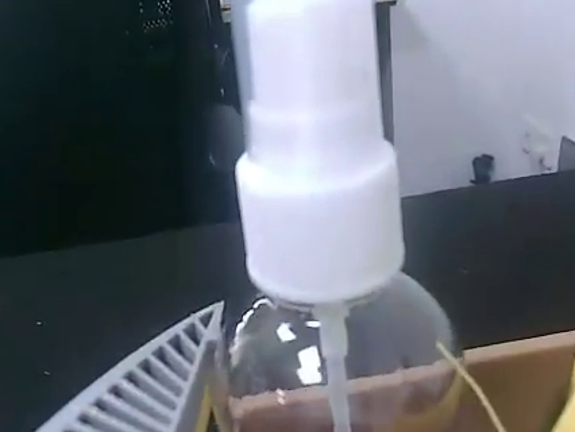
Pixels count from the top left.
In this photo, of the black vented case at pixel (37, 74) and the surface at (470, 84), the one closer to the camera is the black vented case at pixel (37, 74).
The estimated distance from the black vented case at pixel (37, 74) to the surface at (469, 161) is 151.3 centimetres.
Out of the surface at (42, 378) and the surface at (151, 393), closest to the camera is the surface at (151, 393).
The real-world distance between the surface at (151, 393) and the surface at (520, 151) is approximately 163.5 centimetres.
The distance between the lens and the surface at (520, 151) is 159.6 centimetres.
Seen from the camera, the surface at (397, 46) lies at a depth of 179.7 centimetres.
